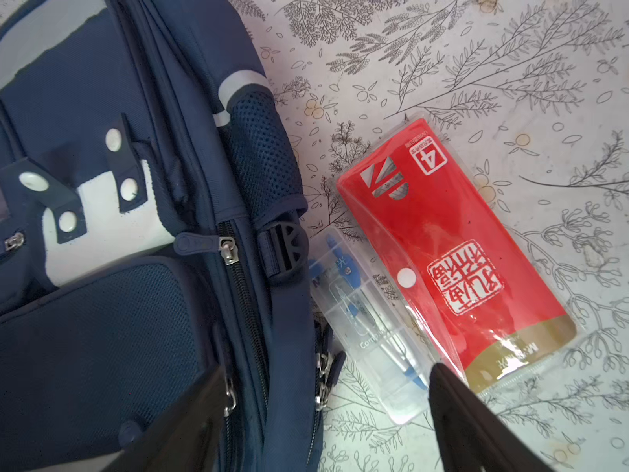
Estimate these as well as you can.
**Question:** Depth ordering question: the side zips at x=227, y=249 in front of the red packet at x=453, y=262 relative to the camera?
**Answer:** yep

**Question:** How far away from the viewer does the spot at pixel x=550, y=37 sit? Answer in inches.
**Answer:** approximately 6.8 in

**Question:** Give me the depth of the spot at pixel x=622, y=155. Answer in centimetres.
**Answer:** approximately 15.7 cm

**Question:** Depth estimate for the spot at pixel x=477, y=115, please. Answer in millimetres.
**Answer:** approximately 181 mm

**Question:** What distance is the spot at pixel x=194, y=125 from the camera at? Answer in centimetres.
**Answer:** approximately 14.8 cm

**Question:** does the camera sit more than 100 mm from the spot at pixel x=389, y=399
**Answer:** yep

